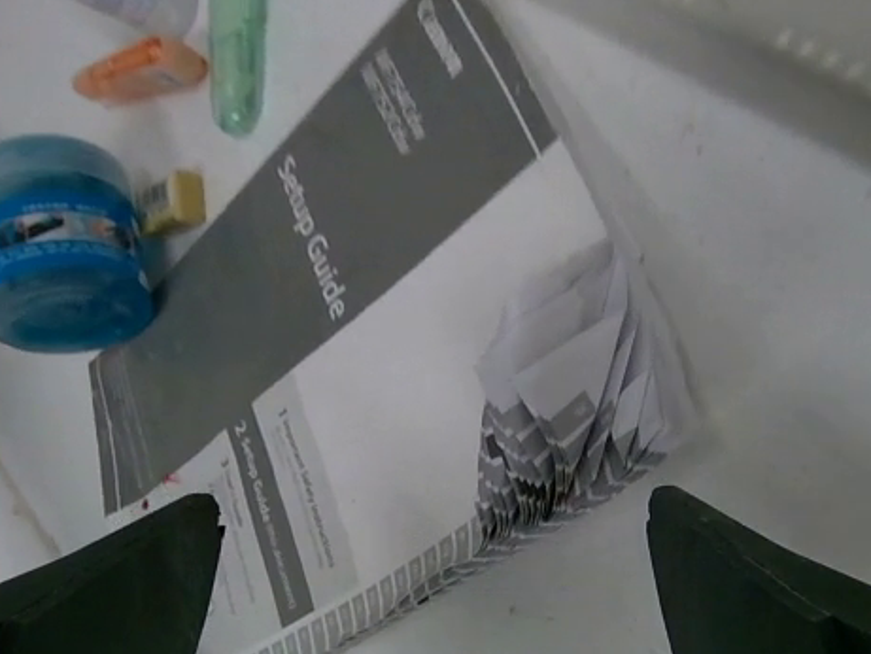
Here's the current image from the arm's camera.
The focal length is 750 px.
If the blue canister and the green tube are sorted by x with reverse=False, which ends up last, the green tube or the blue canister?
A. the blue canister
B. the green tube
B

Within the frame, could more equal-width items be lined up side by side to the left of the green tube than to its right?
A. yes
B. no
B

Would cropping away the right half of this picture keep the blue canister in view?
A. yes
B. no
A

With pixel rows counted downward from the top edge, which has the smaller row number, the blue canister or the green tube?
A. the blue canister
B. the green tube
B

